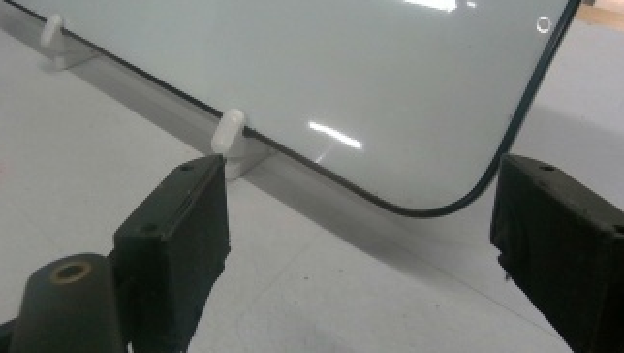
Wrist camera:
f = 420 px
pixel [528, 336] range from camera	0.156 m
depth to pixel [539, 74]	0.141 m
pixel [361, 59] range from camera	0.171 m
